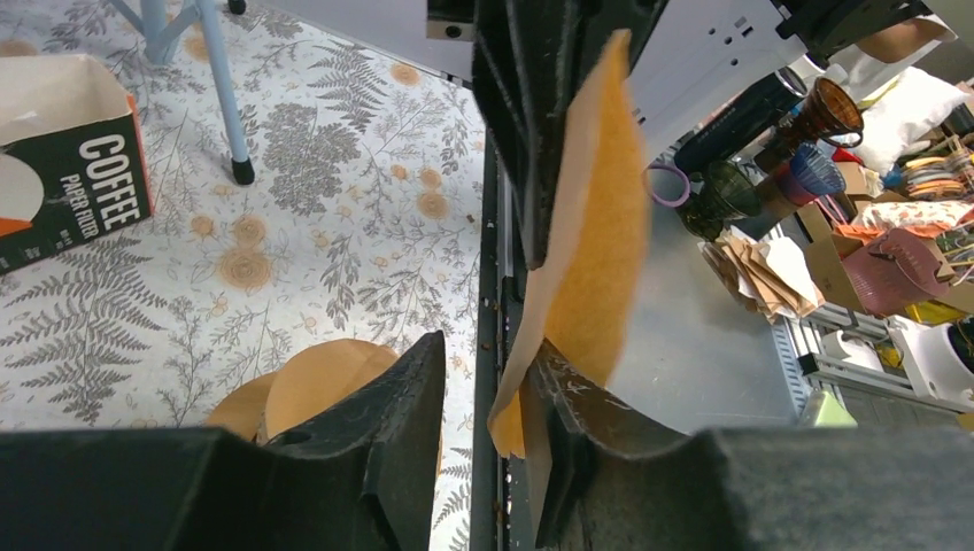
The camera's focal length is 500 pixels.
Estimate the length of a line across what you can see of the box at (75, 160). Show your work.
Real size ≈ 14.5 cm
Edge pixels: (75, 55), (75, 245)
Size in pixels = 245 − 55 = 190 px
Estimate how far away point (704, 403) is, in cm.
62.6
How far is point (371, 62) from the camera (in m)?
0.655
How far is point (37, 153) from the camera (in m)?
0.310
